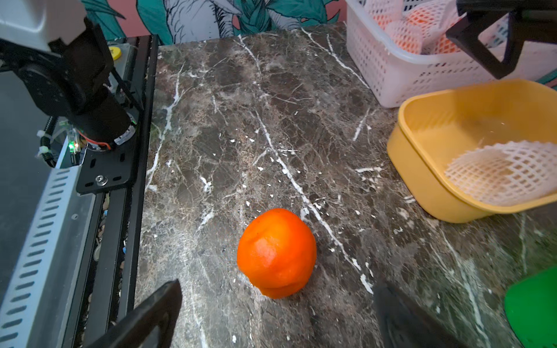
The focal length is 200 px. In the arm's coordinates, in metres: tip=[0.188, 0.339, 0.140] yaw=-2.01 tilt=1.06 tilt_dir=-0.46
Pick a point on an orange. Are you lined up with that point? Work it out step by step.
Orange: at (277, 248)
Where the gripper would land, going straight down: (272, 306)
Error right in the image: about 0.002 m
Error up in the image: about 0.035 m
Image right, in the arm's axes = (cos(yaw), sin(yaw)) = (cos(-2.01), sin(-2.01)) = (-0.425, -0.905)
Image up, in the arm's axes = (-sin(yaw), cos(yaw)) = (0.905, -0.425)
Move = error right * image right + error up * image up = 0.002 * (-0.425, -0.905) + 0.035 * (0.905, -0.425) = (0.031, -0.017) m
New position = tip + move = (0.188, 0.339) + (0.031, -0.017) = (0.219, 0.322) m
Length of the move = sqrt(0.031^2 + (-0.017)^2) = 0.035 m
Lined up (within 0.02 m)? 0.035 >= 0.02, so no
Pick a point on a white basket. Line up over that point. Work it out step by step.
White basket: at (401, 75)
Where the gripper would land, going straight down: (272, 306)
Error right in the image: about 0.178 m
Error up in the image: about 0.260 m
Image right, in the arm's axes = (cos(yaw), sin(yaw)) = (cos(-2.01), sin(-2.01)) = (-0.425, -0.905)
Image up, in the arm's axes = (-sin(yaw), cos(yaw)) = (0.905, -0.425)
Move = error right * image right + error up * image up = 0.178 * (-0.425, -0.905) + 0.260 * (0.905, -0.425) = (0.160, -0.272) m
New position = tip + move = (0.188, 0.339) + (0.160, -0.272) = (0.348, 0.067) m
Length of the move = sqrt(0.160^2 + (-0.272)^2) = 0.316 m
Lined up to begin with (within 0.02 m)? 0.316 >= 0.02, so no
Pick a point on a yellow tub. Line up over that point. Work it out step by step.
Yellow tub: at (451, 121)
Where the gripper would land, going straight down: (272, 306)
Error right in the image: about 0.290 m
Error up in the image: about 0.243 m
Image right, in the arm's axes = (cos(yaw), sin(yaw)) = (cos(-2.01), sin(-2.01)) = (-0.425, -0.905)
Image up, in the arm's axes = (-sin(yaw), cos(yaw)) = (0.905, -0.425)
Move = error right * image right + error up * image up = 0.290 * (-0.425, -0.905) + 0.243 * (0.905, -0.425) = (0.097, -0.366) m
New position = tip + move = (0.188, 0.339) + (0.097, -0.366) = (0.285, -0.027) m
Length of the move = sqrt(0.097^2 + (-0.366)^2) = 0.379 m
Lined up to begin with (within 0.02 m)? 0.379 >= 0.02, so no
